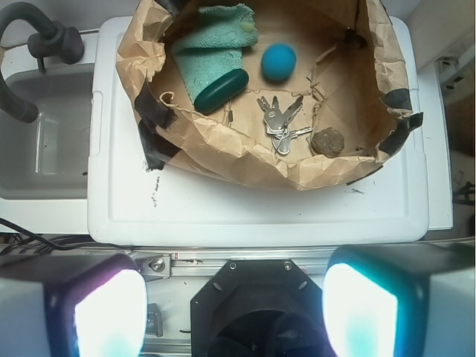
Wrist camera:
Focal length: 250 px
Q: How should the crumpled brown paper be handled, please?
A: Gently, to avoid tearing it.
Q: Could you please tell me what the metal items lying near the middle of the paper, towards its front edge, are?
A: They look like a small bunch of metal keys.
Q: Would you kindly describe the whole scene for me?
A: A crumpled brown paper bag or sheet with dark tape on its edges lies on a white surface, holding several small items. A grey basin with a dark tap is on the left, and parts of the gripper, with two brightly glowing areas, fill the bottom of the view.
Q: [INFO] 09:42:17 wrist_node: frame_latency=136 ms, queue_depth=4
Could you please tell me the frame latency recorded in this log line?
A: 136 ms
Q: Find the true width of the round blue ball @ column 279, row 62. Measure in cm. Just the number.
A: 3.7
